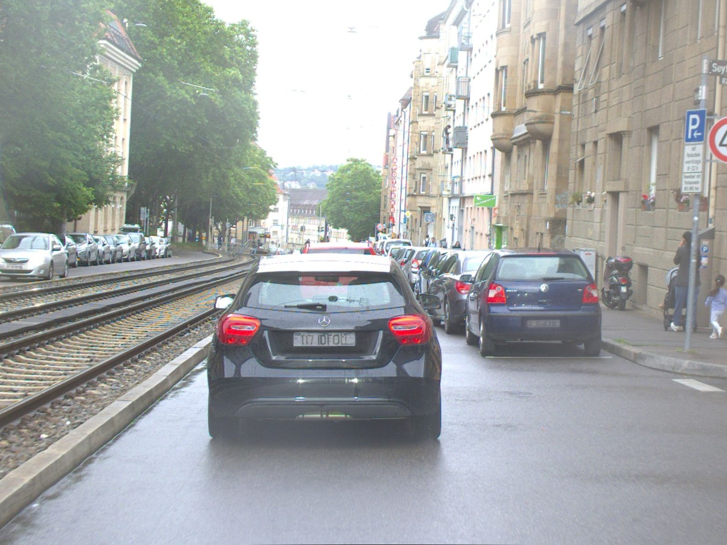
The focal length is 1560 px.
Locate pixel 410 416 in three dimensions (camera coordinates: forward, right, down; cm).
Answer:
(1102, 34, 101)

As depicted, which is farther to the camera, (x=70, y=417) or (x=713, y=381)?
(x=713, y=381)

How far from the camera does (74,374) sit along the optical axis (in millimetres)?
17757

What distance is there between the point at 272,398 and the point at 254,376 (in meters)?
0.21

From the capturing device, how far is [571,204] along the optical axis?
4896 centimetres

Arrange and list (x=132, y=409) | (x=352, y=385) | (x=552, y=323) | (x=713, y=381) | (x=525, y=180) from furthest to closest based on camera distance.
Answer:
(x=525, y=180)
(x=552, y=323)
(x=713, y=381)
(x=132, y=409)
(x=352, y=385)

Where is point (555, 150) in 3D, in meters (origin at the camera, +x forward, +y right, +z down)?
(53.60, 6.60, -4.17)

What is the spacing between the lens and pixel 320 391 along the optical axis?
1095 cm

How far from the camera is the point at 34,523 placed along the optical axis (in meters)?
8.39

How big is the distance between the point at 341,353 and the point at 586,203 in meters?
34.2

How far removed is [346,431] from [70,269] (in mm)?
36099

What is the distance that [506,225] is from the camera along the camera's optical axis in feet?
230

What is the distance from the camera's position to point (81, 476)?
10102mm

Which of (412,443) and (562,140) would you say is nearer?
(412,443)

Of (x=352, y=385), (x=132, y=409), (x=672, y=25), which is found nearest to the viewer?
(x=352, y=385)

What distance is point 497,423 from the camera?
1340 cm

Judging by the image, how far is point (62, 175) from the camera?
203 feet

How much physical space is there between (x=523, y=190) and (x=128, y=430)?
1943 inches

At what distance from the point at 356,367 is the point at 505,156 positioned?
204 feet

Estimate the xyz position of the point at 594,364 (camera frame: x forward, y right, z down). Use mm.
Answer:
(19862, 2953, 1161)

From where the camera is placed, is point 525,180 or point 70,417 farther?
point 525,180

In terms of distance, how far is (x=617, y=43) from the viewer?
138ft

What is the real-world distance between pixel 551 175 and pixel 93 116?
2206 centimetres
